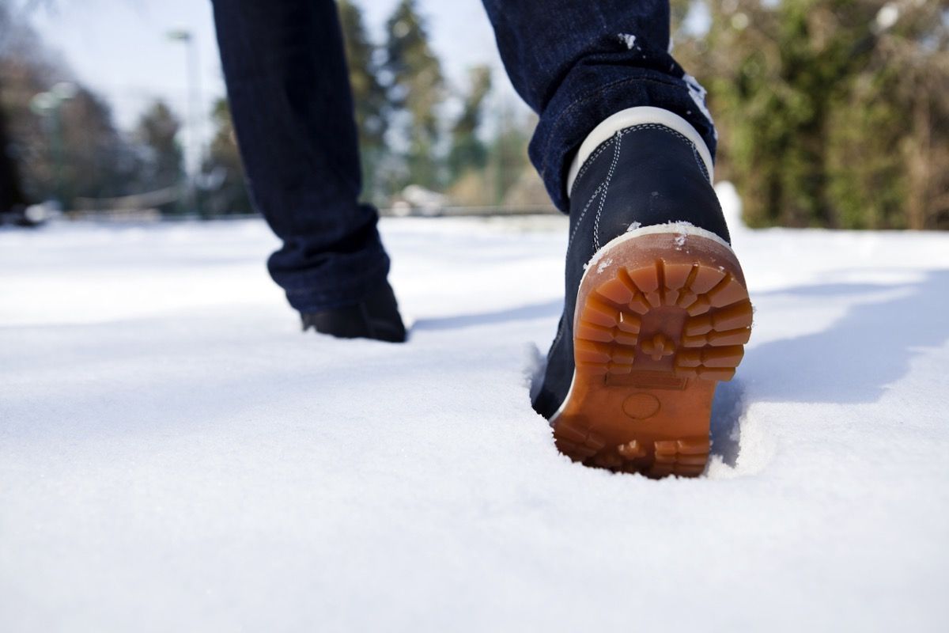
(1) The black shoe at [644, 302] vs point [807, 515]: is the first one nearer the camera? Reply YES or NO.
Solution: NO
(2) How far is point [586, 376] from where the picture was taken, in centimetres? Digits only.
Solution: 44.8
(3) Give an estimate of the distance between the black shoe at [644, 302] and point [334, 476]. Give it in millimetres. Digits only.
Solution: 168
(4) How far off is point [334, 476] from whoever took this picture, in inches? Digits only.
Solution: 15.5
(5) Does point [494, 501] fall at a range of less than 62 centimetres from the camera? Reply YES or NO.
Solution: YES
